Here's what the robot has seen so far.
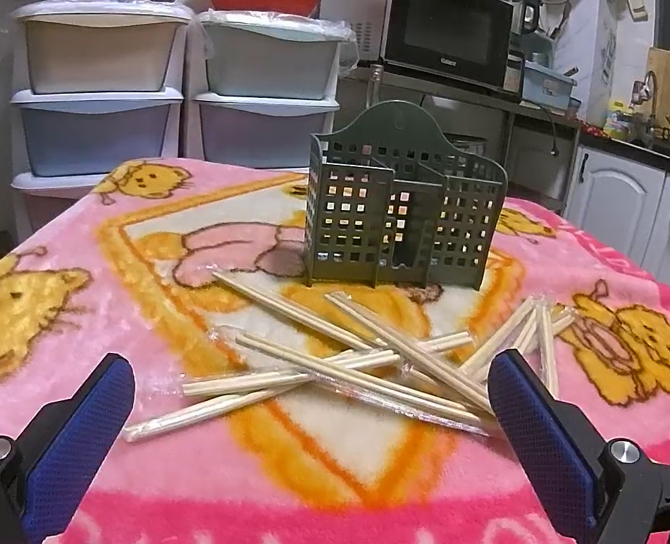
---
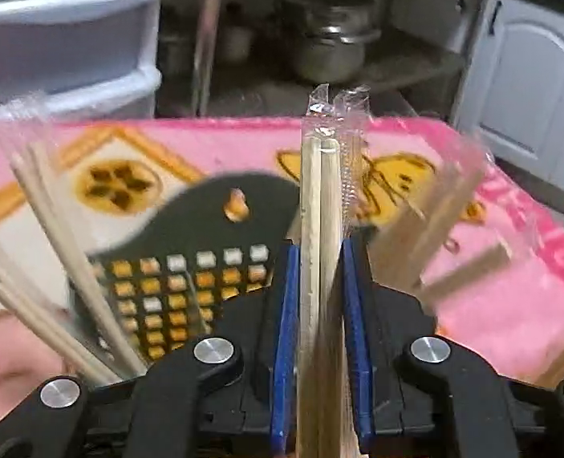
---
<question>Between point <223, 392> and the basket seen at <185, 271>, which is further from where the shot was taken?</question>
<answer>the basket seen at <185, 271></answer>
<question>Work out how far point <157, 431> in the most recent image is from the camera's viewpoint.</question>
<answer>approx. 67 mm</answer>
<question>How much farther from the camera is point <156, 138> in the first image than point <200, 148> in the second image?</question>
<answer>243 mm</answer>
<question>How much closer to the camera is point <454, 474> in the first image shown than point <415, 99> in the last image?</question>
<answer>1496 mm</answer>
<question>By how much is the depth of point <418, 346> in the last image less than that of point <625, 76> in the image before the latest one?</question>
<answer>1671 mm</answer>
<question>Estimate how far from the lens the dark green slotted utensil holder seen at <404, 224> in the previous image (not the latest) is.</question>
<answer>approx. 390 mm</answer>
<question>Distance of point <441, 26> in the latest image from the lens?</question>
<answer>approx. 1614 mm</answer>
